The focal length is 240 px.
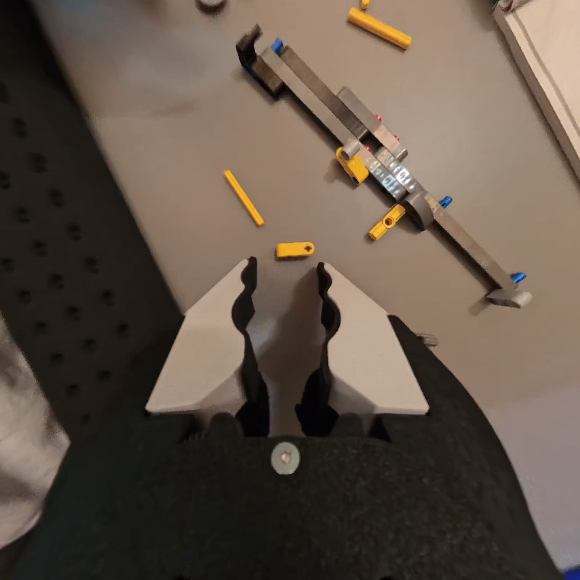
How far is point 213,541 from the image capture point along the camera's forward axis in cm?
4.0

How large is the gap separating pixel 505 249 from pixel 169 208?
215 mm

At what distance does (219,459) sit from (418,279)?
0.489ft

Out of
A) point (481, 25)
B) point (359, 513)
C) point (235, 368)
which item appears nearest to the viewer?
point (359, 513)

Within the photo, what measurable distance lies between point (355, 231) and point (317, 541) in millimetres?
144

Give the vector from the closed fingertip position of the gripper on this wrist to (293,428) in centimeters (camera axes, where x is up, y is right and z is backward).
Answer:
(-11.0, 0.3, -1.5)

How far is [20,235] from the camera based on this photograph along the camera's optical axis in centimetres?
14.4

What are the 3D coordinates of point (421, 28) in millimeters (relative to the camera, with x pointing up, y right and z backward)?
(153, 77, -143)

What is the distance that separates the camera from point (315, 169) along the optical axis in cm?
15.3

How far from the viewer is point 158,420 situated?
6.0cm

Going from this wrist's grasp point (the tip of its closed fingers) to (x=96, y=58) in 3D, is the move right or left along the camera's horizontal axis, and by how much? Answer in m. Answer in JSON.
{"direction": "left", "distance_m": 0.120}

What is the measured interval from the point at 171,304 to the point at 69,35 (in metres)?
0.18

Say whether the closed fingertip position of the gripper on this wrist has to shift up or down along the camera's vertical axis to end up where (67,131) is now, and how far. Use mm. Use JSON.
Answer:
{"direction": "up", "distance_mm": 79}

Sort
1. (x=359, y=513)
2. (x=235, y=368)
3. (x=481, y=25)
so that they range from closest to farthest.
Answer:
(x=359, y=513) → (x=235, y=368) → (x=481, y=25)

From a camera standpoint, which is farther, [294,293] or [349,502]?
[294,293]

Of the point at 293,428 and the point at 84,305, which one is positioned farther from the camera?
the point at 293,428

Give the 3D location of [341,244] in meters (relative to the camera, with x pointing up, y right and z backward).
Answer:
(0.029, 0.033, -0.156)

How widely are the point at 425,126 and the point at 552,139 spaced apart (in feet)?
0.24

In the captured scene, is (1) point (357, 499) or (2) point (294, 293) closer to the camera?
(1) point (357, 499)

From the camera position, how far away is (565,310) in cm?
15.2

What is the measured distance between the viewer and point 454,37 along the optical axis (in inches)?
5.60

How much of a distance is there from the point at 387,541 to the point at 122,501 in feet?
0.15

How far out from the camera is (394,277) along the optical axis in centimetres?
15.6

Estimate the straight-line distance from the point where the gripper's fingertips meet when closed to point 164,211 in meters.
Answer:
0.09

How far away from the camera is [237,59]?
0.489 feet

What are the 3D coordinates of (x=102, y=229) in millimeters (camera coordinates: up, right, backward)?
(36, -111, -144)

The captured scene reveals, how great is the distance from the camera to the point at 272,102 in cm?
15.0
